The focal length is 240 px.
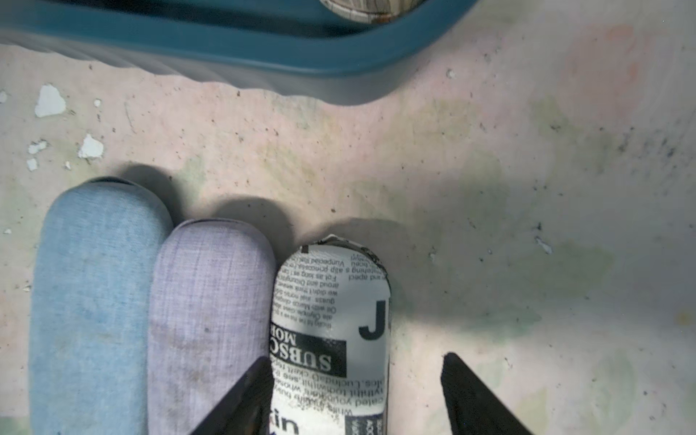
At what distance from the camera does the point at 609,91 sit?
12.3cm

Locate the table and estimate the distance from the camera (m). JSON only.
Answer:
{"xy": [489, 150], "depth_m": 0.130}

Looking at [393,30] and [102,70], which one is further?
[102,70]

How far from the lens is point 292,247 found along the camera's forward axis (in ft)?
0.47

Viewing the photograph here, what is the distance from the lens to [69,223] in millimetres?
123

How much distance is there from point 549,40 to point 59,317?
283 millimetres

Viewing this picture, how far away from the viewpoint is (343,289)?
106mm

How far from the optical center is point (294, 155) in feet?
0.46

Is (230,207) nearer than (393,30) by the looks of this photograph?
No

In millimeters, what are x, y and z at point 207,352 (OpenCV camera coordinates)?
(-67, 58, 117)

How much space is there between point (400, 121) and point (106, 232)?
16.1cm

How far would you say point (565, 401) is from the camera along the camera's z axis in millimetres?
138

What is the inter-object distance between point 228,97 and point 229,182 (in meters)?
0.04

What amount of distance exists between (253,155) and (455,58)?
4.71 inches

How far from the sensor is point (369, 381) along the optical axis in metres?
0.10

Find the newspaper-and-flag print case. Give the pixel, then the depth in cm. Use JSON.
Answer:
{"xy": [331, 319], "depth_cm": 10.5}

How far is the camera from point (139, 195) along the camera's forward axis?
0.419ft

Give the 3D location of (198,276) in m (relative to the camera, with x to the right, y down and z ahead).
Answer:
(-0.072, 0.024, 0.116)

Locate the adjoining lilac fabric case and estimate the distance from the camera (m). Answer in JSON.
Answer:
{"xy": [210, 302], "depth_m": 0.116}

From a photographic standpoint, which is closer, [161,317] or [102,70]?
[161,317]
